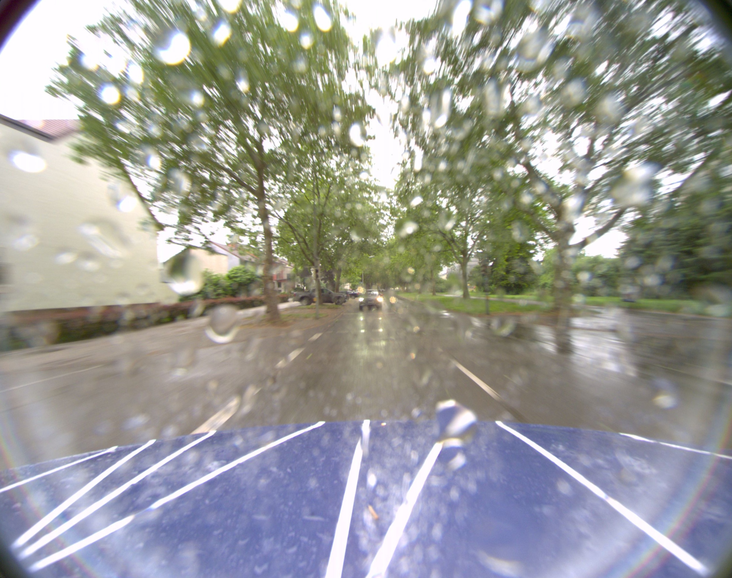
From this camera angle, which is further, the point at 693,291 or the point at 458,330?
the point at 693,291

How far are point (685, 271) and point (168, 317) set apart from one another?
35.4m

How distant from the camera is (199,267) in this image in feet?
87.1

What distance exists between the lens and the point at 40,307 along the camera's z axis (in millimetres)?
13008

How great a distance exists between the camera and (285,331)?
11355mm

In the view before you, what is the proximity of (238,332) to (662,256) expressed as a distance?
105 ft

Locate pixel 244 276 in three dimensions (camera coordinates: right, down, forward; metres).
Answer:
(-13.15, -1.67, 27.57)

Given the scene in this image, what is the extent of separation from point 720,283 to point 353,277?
4041 cm

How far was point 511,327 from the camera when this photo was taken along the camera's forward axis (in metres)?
11.0

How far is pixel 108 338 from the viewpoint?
1060 centimetres

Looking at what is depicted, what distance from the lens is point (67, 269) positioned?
14262 millimetres

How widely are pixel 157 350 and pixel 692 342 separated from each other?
54.3 ft

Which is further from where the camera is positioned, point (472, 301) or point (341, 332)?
point (472, 301)

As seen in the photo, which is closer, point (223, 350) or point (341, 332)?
point (223, 350)

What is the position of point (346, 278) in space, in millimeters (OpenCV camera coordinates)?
(-3847, -2470, 47938)

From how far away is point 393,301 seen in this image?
34768 mm

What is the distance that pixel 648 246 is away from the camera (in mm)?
23746

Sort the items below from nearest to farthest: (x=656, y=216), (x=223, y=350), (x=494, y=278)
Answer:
(x=223, y=350) → (x=656, y=216) → (x=494, y=278)

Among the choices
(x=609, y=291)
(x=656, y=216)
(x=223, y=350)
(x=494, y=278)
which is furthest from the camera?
(x=494, y=278)

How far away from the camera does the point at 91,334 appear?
9.99 metres

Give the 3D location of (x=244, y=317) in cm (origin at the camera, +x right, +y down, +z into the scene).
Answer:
(-766, 162, 1599)

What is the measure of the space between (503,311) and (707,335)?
7520 millimetres

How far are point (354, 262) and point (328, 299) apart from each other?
9821mm
